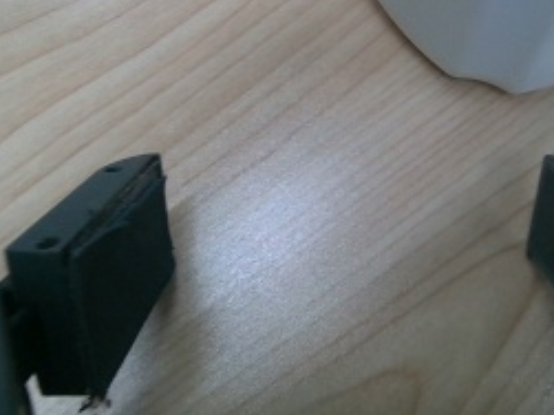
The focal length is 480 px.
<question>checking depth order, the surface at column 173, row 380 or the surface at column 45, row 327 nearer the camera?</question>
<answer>Closer: the surface at column 45, row 327</answer>
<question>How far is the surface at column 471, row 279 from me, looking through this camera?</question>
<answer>That's 0.099m.</answer>
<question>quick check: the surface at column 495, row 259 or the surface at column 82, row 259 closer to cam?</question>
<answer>That would be the surface at column 82, row 259.</answer>
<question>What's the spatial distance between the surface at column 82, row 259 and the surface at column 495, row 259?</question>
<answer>Roughly 0.080m.</answer>
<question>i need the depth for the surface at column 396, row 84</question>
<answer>Looks like 0.117m.</answer>
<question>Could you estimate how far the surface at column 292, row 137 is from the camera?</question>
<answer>Depth: 0.114m.</answer>
